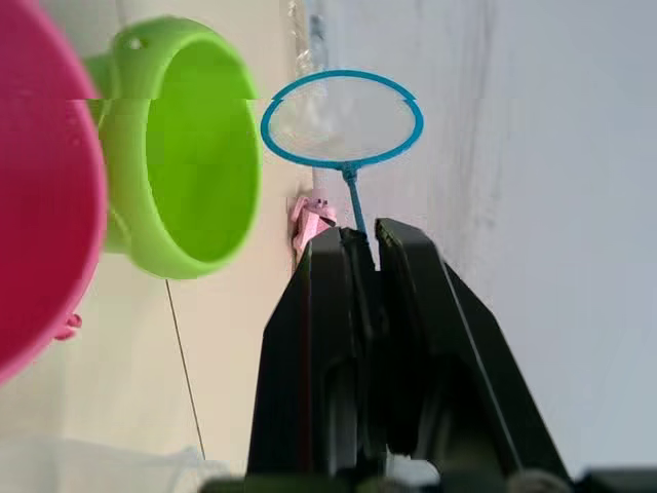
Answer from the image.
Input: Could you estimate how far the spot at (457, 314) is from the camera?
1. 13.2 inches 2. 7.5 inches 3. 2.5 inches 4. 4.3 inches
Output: 3
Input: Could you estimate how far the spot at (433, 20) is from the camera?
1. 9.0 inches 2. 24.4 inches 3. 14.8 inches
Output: 2
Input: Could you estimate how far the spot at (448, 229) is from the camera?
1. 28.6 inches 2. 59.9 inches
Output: 1
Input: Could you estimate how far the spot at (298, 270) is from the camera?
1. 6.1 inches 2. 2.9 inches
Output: 2
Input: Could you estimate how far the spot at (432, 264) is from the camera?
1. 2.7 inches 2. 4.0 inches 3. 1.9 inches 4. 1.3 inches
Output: 1
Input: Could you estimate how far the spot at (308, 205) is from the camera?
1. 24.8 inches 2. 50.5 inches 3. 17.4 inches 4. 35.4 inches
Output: 1
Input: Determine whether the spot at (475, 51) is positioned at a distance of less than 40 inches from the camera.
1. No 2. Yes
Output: 2
